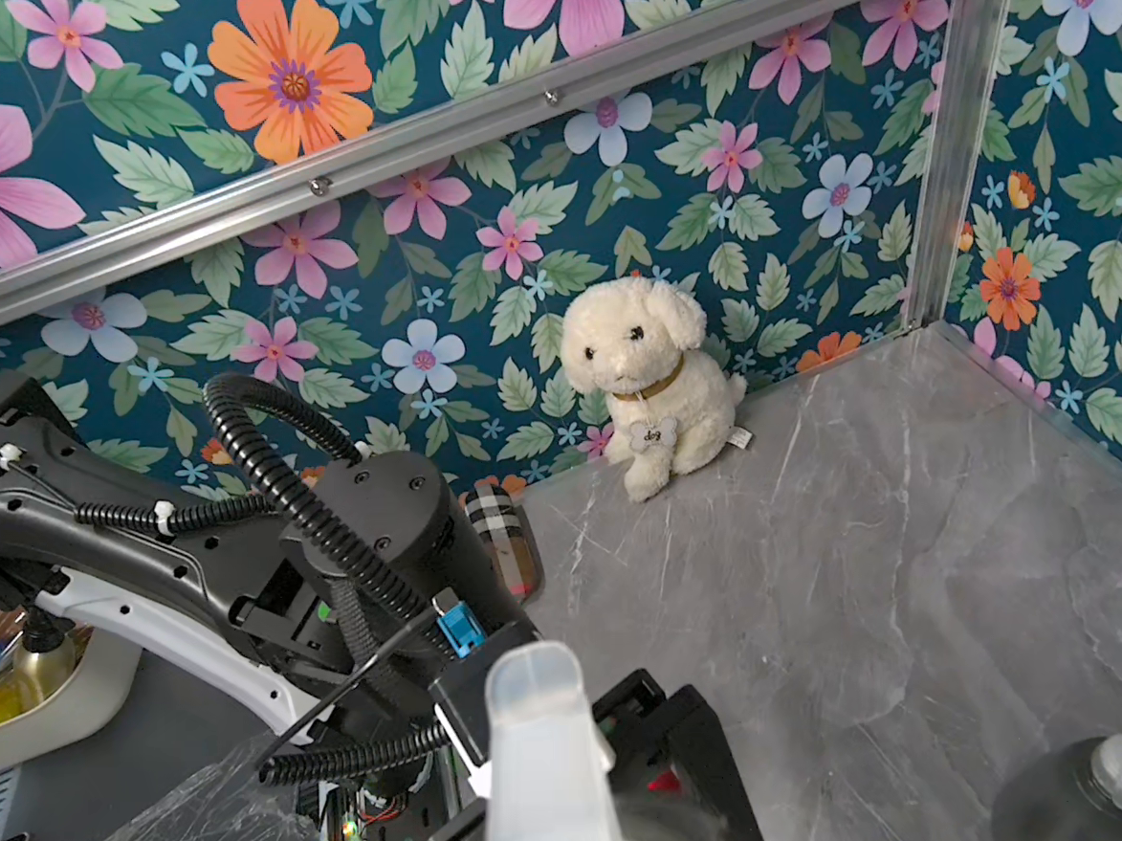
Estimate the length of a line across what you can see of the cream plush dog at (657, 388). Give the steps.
Physical span ≈ 22.3 cm
Edges: (596, 285), (703, 465)
Span in the image = √((703 - 596)² + (465 - 285)²) = 209 px
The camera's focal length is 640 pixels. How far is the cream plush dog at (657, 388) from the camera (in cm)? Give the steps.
Distance from the camera = focal length × physical span / span in the image = 640 × 22.3 / 209 = 68.3 cm
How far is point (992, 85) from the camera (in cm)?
65.8
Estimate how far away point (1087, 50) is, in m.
0.558
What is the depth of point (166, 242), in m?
0.536
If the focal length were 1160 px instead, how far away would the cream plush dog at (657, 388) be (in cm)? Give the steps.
Distance from the camera = focal length × physical span / span in the image = 1160 × 22.3 / 209 = 123.8 cm
